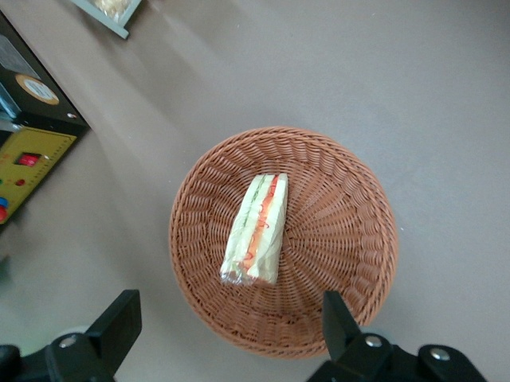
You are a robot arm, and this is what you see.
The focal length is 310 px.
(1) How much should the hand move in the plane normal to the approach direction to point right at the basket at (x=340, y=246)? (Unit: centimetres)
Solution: Right: 12.3 cm, down: 5.5 cm.
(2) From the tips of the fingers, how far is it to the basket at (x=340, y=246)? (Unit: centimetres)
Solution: 27.2 cm.
